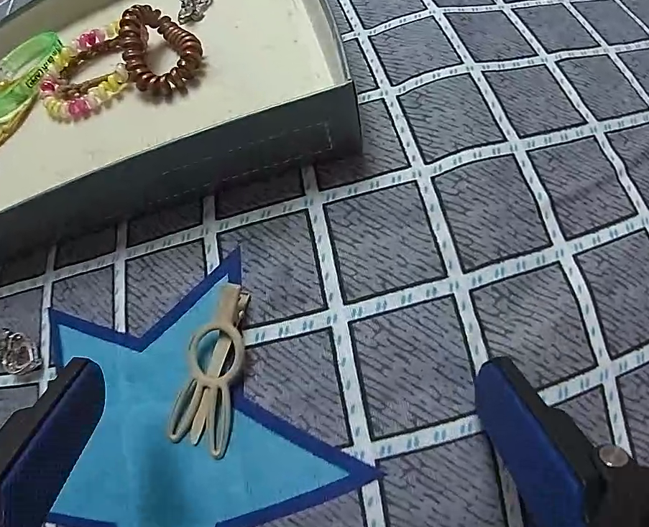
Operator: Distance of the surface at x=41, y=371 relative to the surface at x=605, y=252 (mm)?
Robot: 214
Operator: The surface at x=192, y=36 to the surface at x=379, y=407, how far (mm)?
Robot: 183
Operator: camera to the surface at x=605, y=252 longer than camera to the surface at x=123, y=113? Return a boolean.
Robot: false
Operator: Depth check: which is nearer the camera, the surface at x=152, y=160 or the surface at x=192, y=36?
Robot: surface at x=152, y=160
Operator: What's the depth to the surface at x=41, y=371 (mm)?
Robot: 147
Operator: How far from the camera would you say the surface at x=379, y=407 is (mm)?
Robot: 124
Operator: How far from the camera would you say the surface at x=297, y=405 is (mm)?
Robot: 128
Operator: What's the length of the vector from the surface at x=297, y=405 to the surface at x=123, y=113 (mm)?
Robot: 160
